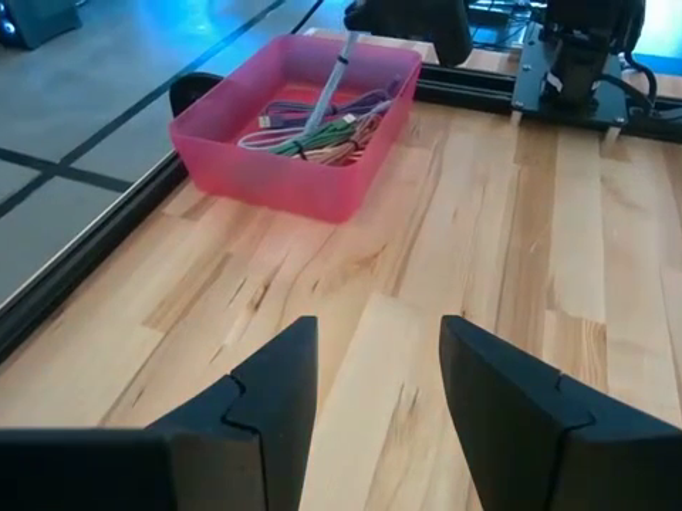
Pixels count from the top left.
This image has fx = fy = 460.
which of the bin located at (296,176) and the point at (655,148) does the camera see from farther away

point at (655,148)

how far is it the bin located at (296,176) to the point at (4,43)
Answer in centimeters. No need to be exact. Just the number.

344

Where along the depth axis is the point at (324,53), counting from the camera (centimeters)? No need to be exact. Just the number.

59

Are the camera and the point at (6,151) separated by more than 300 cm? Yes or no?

no

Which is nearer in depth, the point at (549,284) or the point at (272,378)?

point at (272,378)

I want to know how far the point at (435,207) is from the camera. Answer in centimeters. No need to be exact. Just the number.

44

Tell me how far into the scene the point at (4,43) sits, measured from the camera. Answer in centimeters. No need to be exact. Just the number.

285

